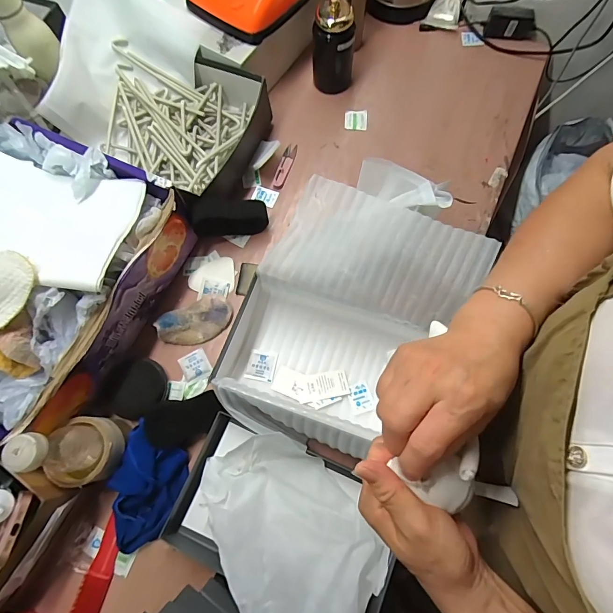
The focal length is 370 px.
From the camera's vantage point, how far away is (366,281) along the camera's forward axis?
1.673 feet

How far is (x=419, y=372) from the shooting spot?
0.243 meters

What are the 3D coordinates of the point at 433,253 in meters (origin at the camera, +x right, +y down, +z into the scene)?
(0.167, -0.070, 0.486)

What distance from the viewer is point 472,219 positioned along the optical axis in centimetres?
66.6

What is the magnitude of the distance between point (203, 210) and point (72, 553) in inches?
21.27

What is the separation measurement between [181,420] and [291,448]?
176mm

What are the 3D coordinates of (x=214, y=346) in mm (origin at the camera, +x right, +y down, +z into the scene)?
(-154, 67, 617)

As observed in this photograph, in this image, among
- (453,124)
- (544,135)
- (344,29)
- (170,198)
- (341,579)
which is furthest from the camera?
(544,135)

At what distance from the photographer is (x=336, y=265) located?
0.527 meters

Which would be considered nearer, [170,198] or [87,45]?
[170,198]

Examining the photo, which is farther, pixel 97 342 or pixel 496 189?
pixel 496 189

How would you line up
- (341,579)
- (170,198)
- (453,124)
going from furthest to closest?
(453,124)
(170,198)
(341,579)

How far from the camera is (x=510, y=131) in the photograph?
72.1 centimetres

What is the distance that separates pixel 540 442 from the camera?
239mm

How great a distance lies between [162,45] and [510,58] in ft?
2.299

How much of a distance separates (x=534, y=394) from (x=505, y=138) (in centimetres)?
64.8

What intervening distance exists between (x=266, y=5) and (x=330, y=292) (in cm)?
50.7

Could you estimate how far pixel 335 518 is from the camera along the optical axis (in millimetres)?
510

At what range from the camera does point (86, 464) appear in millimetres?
522

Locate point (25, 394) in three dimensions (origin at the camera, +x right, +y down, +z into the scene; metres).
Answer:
(-0.346, 0.108, 0.455)

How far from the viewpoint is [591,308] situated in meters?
0.227

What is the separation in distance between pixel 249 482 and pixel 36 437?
26.6 centimetres

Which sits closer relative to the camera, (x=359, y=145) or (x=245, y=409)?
(x=245, y=409)
